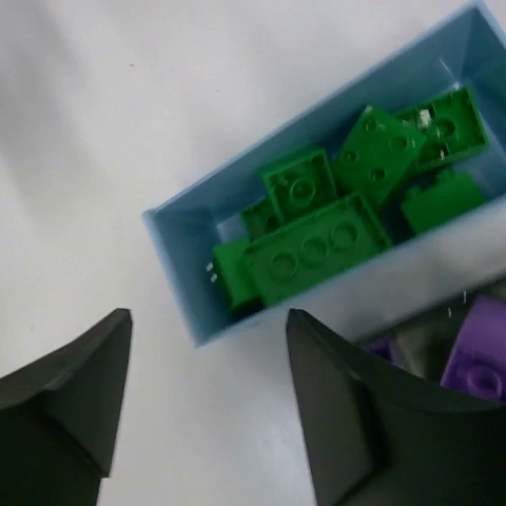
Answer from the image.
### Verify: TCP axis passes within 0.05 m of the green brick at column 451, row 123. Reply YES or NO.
NO

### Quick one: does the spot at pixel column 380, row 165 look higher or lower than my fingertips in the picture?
higher

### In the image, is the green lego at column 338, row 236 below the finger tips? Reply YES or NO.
NO

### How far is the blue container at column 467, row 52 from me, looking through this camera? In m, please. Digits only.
0.179

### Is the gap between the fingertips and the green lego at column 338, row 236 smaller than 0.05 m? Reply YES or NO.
NO

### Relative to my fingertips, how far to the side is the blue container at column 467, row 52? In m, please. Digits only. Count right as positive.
0.114

